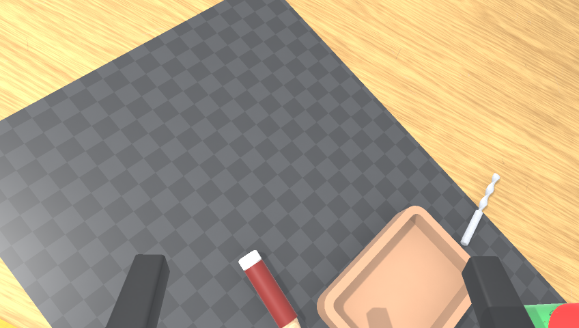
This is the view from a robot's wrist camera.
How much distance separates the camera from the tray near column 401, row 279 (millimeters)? 364 millimeters
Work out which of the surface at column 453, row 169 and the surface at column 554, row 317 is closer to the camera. The surface at column 554, row 317
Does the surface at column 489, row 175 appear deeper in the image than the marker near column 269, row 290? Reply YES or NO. YES
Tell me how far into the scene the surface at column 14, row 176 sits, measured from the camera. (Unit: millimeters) 327 millimeters
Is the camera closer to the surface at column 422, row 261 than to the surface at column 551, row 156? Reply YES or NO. YES
